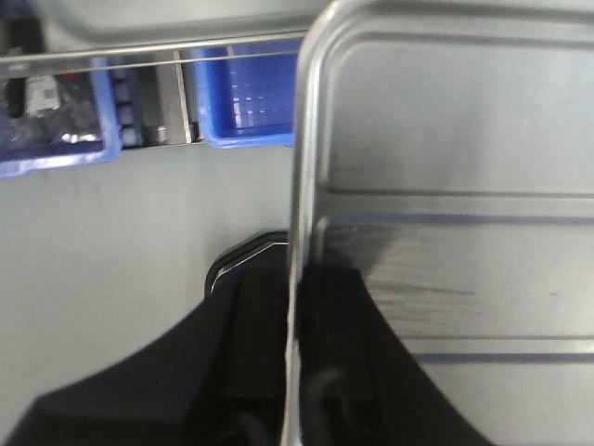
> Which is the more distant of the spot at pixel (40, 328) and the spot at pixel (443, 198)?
The spot at pixel (40, 328)
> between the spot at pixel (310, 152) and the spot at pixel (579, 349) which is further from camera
The spot at pixel (579, 349)
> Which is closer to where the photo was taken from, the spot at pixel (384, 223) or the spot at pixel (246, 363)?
The spot at pixel (246, 363)
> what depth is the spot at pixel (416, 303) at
0.134 meters
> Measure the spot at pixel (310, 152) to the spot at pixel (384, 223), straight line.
0.029 meters
